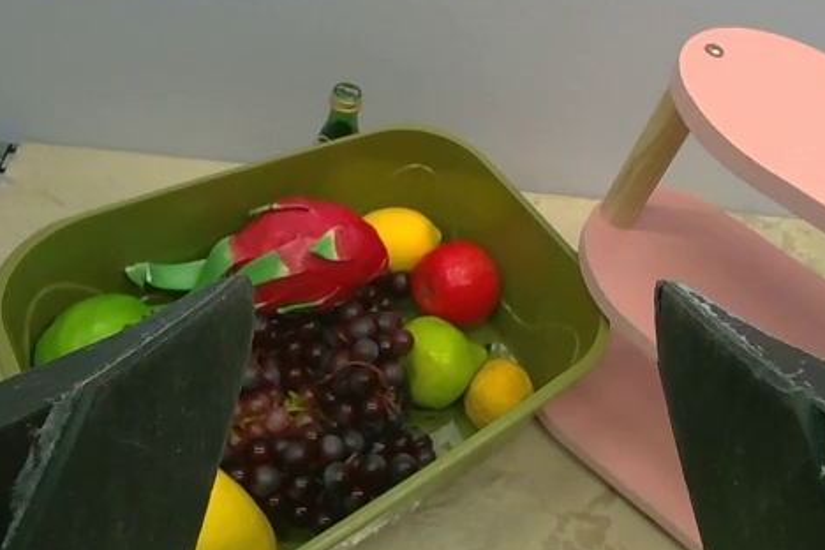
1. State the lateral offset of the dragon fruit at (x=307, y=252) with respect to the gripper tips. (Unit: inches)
5.0 to the left
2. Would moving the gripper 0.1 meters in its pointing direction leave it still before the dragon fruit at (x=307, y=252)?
Yes.
